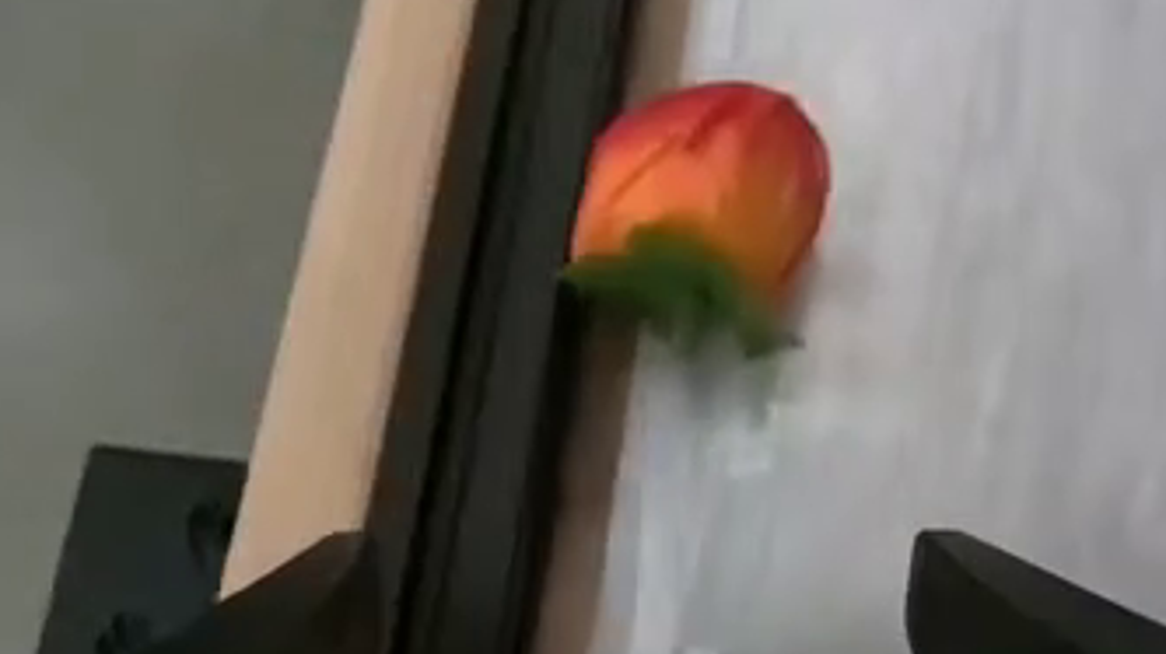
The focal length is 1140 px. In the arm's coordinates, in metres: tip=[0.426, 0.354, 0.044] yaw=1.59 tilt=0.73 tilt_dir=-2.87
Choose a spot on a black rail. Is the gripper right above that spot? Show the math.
Black rail: pixel (523, 344)
Spot straight below the gripper: (682, 636)
Gap right in the image ≈ -0.016 m
Gap up in the image ≈ 0.033 m
Image right, in the arm's axes = (cos(yaw), sin(yaw)) = (cos(1.59), sin(1.59)) = (-0.019, 1.000)
Image up, in the arm's axes = (-sin(yaw), cos(yaw)) = (-1.000, -0.019)
Move = gap right · image right + gap up · image up = -0.016 · (-0.019, 1.000) + 0.033 · (-1.000, -0.019) = (-0.033, -0.017) m
Target = tip + move = (0.426, 0.354) + (-0.033, -0.017) = (0.393, 0.337) m
Distance to move = √((-0.033)² + (-0.017)²) = 0.037 m
Lined up (within 0.02 m)? 0.037 ≥ 0.02, so no
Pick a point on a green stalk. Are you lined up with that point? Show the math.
Green stalk: pixel (684, 292)
Spot straight below the gripper: (682, 636)
Gap right in the image ≈ 0.004 m
Gap up in the image ≈ 0.041 m
Image right, in the arm's axes = (cos(yaw), sin(yaw)) = (cos(1.59), sin(1.59)) = (-0.019, 1.000)
Image up, in the arm's axes = (-sin(yaw), cos(yaw)) = (-1.000, -0.019)
Move = gap right · image right + gap up · image up = 0.004 · (-0.019, 1.000) + 0.041 · (-1.000, -0.019) = (-0.041, 0.003) m
Target = tip + move = (0.426, 0.354) + (-0.041, 0.003) = (0.385, 0.357) m
Distance to move = √((-0.041)² + 0.003²) = 0.041 m
Lined up (within 0.02 m)? 0.041 ≥ 0.02, so no
